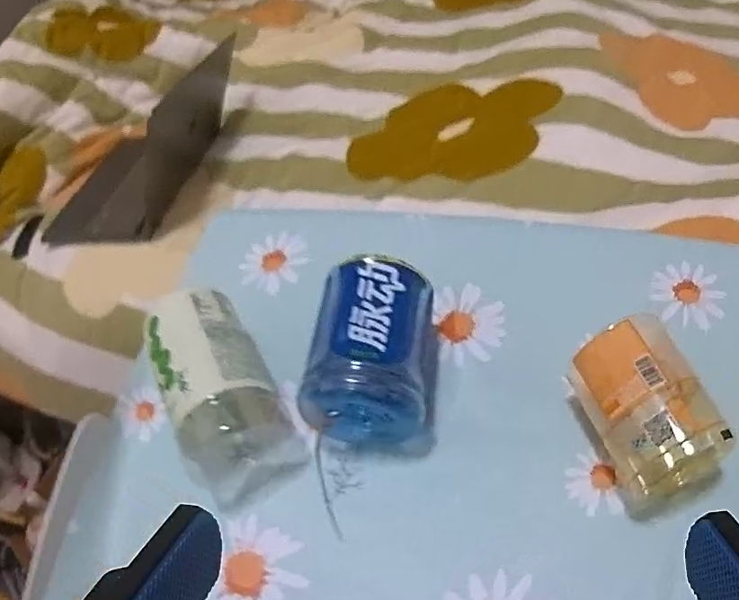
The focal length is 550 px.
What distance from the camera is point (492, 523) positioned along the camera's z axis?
262mm

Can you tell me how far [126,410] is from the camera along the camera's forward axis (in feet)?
1.13

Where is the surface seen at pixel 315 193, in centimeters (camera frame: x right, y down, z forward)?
(-7.4, -14.2, 72.9)

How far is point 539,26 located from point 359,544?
0.89 m

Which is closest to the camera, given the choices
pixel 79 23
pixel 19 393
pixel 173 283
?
pixel 173 283

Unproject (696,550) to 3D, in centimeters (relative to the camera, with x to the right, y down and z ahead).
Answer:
(6.7, 5.2, 9.3)

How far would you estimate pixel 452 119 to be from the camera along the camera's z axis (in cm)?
76.8

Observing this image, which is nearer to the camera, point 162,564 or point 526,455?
point 162,564

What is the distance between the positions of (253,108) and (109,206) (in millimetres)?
294

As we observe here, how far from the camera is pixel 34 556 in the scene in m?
0.26

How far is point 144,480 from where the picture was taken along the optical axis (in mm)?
315

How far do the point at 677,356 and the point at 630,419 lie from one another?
4.3 centimetres

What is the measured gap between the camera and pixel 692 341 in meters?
0.30

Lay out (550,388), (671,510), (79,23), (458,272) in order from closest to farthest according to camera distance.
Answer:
1. (671,510)
2. (550,388)
3. (458,272)
4. (79,23)

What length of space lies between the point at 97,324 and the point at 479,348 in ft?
1.95

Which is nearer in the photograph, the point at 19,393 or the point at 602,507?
the point at 602,507

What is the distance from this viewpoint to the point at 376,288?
0.955 feet

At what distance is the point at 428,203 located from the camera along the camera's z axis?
664 mm

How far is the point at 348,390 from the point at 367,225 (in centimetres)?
17.4

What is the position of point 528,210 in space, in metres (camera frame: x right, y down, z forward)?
(0.180, -0.106, 0.616)

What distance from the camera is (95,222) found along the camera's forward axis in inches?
30.97

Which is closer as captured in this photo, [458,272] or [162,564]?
[162,564]

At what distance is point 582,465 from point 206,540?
226 mm
